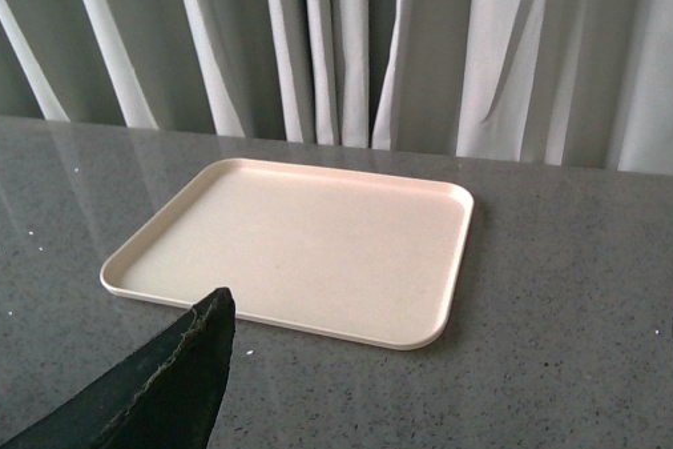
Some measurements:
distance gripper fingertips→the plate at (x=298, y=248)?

Around 41.3 cm to the plate at (x=298, y=248).

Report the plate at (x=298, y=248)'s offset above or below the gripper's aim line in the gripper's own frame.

Go 22.8 cm down.

